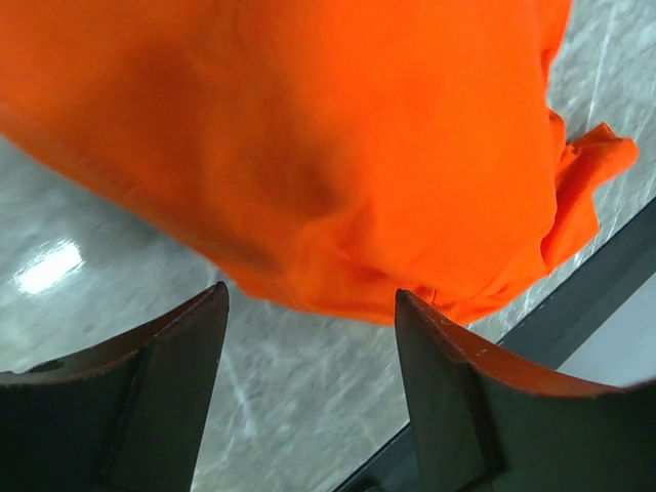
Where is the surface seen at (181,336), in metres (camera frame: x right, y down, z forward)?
(-0.037, 0.023, 0.102)

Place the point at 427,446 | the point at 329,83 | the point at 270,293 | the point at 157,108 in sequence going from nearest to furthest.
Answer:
the point at 427,446 → the point at 157,108 → the point at 329,83 → the point at 270,293

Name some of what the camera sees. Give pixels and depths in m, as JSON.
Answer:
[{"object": "orange cloth", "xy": [309, 144], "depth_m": 0.163}]

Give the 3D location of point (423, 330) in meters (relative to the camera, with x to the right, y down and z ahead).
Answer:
(0.026, 0.022, 0.106)

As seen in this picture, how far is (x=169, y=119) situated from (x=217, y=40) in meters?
0.03

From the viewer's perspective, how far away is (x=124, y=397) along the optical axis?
0.07m

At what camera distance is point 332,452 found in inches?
11.71

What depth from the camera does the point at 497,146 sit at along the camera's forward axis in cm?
20.7

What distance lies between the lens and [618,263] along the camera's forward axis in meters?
0.40

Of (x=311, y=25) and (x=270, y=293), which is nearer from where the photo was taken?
(x=311, y=25)

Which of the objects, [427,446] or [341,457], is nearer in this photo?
[427,446]

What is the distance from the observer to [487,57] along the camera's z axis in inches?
7.21

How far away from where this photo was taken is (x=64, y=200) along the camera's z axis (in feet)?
0.48

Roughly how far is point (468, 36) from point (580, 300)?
0.32 m

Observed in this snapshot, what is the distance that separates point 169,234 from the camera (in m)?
0.16

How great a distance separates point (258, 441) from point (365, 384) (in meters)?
0.08

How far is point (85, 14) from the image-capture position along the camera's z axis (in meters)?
0.12

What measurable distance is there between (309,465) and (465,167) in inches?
9.16
